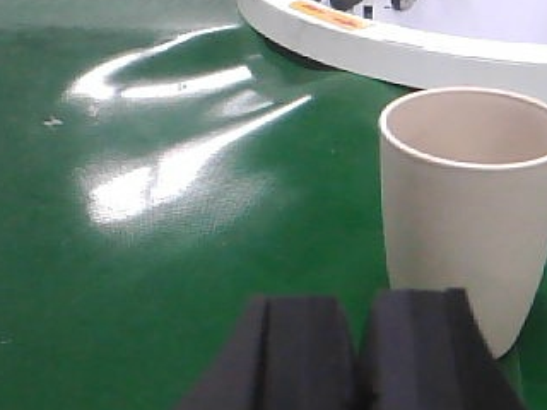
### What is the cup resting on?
It is resting on a glossy, dark green surface.

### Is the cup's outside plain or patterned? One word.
Plain

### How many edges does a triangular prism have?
A triangular prism has nine edges.

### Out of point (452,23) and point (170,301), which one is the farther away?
Point (452,23).

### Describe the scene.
A plain, pale cup stands upright on a shiny green surface, with dark gripper fingers in front of it at the bottom of the view. Behind it is part of a curved white object with an orange label, and bright reflections streak across the green surface on the left.

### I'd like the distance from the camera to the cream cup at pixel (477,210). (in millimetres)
About 305 millimeters.

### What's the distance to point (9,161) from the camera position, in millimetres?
About 530 millimeters.

